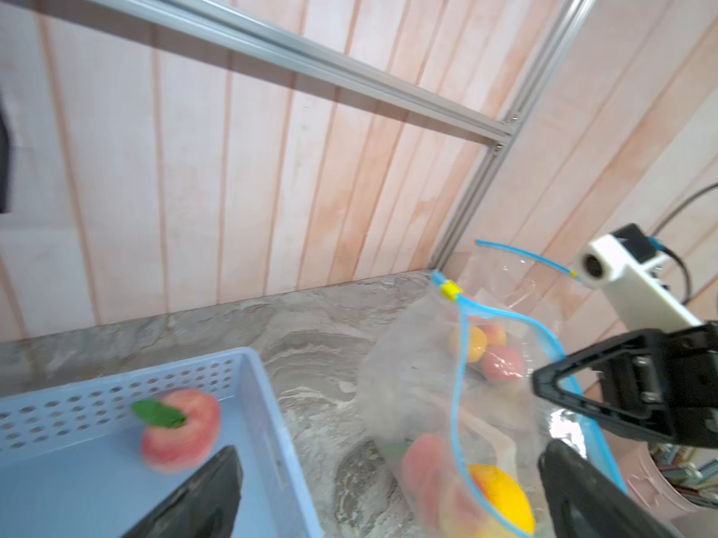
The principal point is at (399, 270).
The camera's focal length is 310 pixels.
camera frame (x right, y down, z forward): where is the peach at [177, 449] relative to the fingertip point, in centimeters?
(-20.8, 10.3, 20.0)

